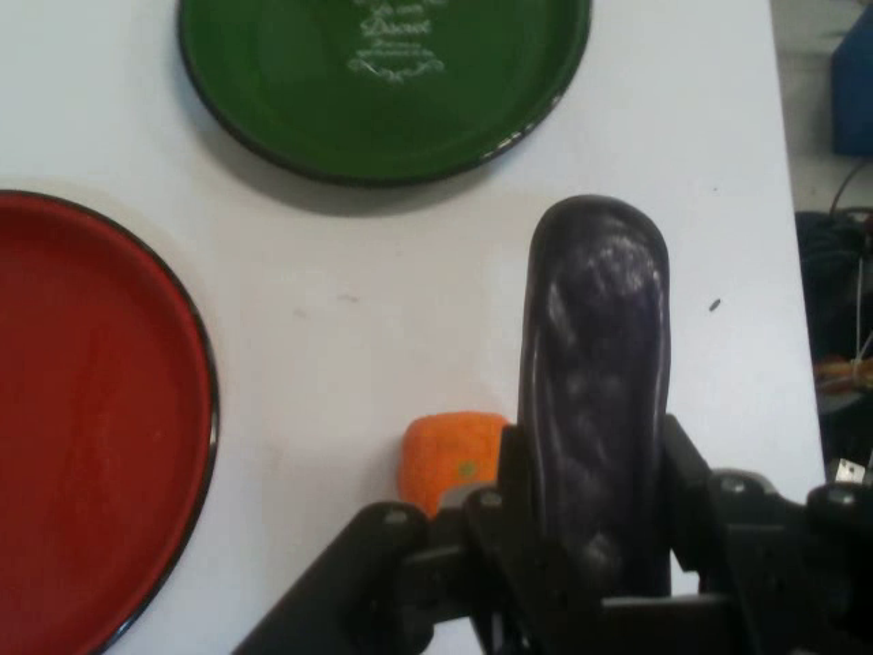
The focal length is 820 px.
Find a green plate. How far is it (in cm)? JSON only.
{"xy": [352, 92], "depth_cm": 45.5}
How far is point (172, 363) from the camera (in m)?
0.405
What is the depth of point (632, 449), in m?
0.167
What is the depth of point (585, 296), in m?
0.171
